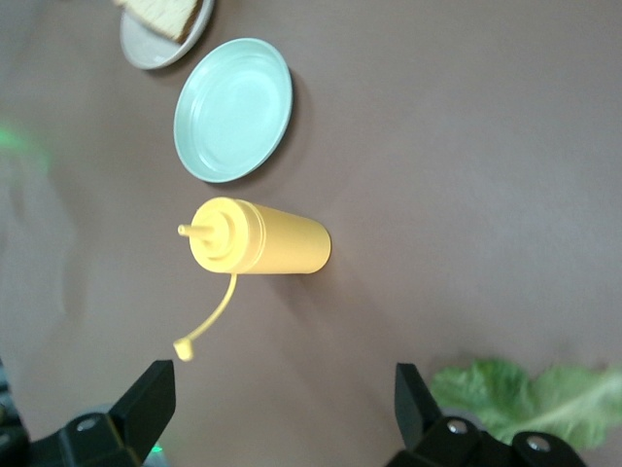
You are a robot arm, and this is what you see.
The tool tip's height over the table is 0.251 m.
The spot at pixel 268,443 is 0.000 m above the table.
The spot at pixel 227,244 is 0.171 m above the table.
